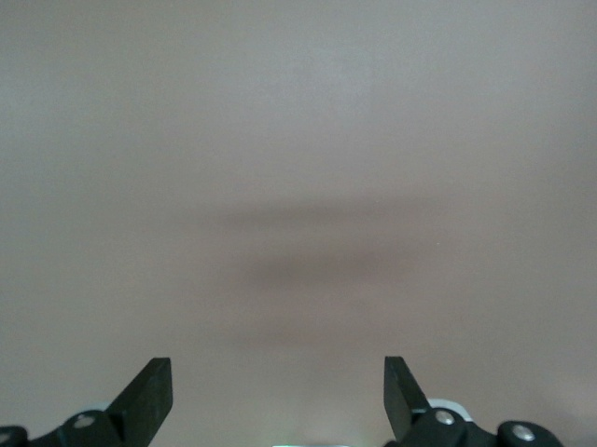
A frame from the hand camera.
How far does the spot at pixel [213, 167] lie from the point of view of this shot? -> 0.538m
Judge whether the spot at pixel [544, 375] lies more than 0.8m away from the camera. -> no
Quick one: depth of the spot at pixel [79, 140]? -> 0.537m
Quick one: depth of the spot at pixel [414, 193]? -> 0.532m
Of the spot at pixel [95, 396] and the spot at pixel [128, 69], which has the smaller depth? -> the spot at pixel [128, 69]
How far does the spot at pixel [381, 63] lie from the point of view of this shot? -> 0.486m
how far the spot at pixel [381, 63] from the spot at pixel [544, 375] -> 0.570m
